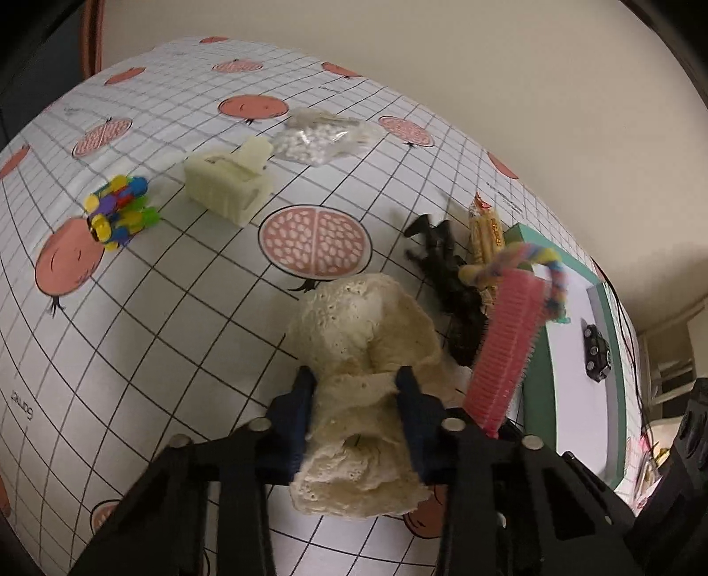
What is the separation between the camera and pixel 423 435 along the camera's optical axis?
2.96 inches

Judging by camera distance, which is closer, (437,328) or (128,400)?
(128,400)

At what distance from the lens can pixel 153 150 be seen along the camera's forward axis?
15.0 centimetres

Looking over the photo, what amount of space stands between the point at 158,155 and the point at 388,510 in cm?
27.3

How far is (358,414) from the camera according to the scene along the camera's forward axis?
0.095 metres

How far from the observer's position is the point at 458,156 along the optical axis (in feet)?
0.949

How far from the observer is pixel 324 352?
0.370 feet

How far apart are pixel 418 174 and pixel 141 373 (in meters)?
0.267

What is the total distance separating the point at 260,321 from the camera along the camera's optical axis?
0.443ft

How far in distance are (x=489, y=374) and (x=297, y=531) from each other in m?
0.121

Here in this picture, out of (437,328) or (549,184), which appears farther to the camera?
(549,184)

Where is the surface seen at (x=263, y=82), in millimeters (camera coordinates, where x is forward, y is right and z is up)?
(233, -108, 268)

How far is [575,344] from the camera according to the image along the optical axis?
0.743 ft

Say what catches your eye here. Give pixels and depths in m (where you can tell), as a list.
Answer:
- gridded tablecloth [176, 283]: 0.125 m
- lace scrunchie [367, 354]

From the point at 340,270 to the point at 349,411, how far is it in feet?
0.299

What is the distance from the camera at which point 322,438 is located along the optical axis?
9.0cm

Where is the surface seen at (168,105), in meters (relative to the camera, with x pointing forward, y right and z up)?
(0.175, -0.192, 0.208)

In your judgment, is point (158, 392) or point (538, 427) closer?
point (158, 392)
